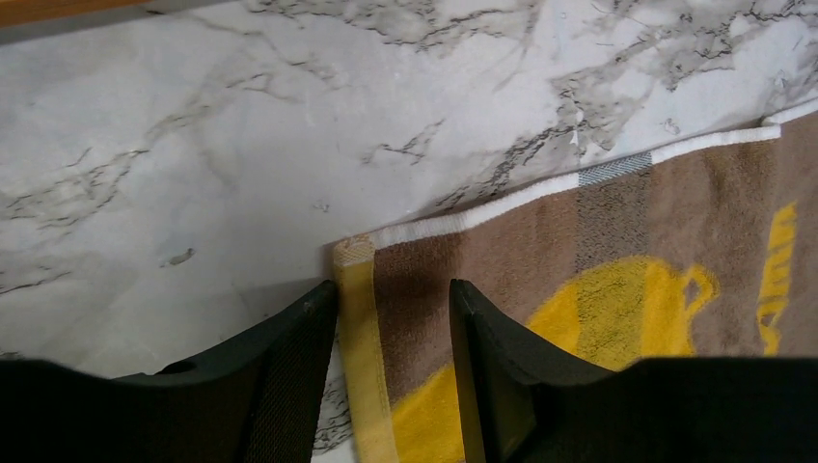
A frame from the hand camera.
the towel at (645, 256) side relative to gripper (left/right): Right.
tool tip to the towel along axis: 46mm.
